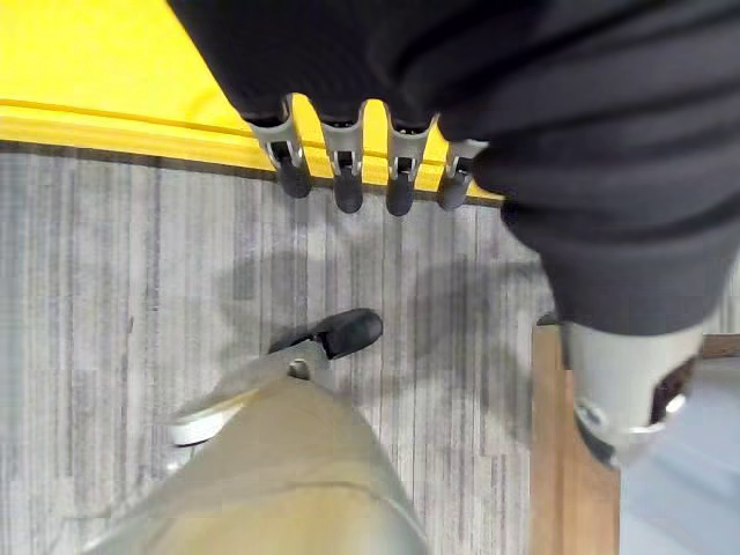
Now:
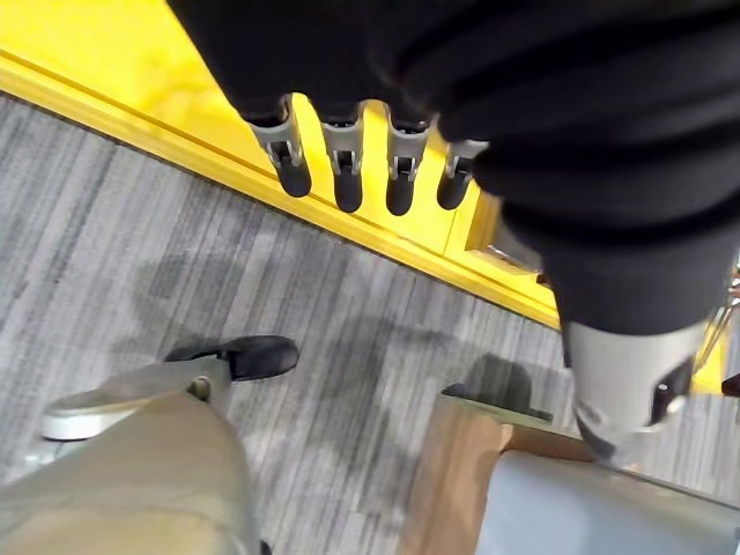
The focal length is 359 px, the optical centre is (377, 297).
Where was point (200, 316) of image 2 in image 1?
[283, 308]
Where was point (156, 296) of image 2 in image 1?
[241, 300]
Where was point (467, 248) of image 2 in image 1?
hidden
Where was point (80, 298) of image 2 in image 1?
[179, 320]
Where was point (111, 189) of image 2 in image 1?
[170, 213]
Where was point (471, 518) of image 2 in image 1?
hidden
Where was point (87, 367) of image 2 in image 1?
[204, 377]
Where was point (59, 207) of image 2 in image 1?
[134, 244]
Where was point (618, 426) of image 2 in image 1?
on the gripper
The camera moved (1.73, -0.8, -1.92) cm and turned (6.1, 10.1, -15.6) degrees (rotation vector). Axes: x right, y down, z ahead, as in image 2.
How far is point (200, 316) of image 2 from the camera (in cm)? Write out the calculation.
Match in image 1: (283, 308)
Lens distortion: small
Without the rotation = (283, 308) rotated by (-6.1, -10.1, 15.6) degrees = (207, 311)
Shift in x = 207 - 200 = 7 px, too small to triangulate
Estimated depth: about 57.3 cm
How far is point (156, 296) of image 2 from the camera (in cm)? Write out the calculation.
Match in image 1: (241, 300)
Lens distortion: small
Without the rotation = (241, 300) rotated by (-6.1, -10.1, 15.6) degrees = (162, 291)
Shift in x = 162 - 156 = 6 px, too small to triangulate
Estimated depth: about 55.3 cm
